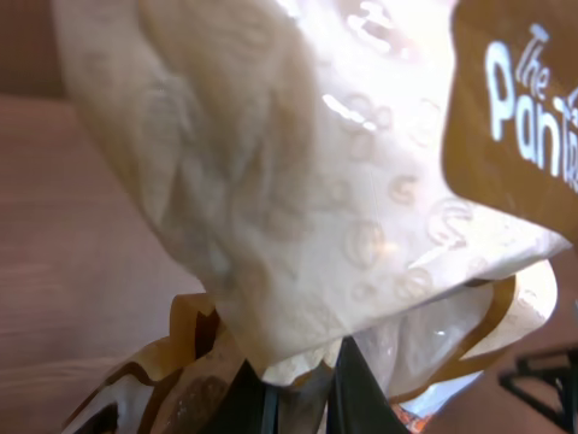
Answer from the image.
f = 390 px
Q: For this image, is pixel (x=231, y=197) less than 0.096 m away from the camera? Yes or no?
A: Yes
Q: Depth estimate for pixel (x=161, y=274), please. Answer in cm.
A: The depth is 55.5 cm.
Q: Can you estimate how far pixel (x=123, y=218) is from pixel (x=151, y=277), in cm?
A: Roughly 9.6 cm.
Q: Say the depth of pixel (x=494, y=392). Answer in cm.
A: Maybe 70.5 cm.
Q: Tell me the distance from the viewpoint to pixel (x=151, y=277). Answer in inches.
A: That's 21.5 in.
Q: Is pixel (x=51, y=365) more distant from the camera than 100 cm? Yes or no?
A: No
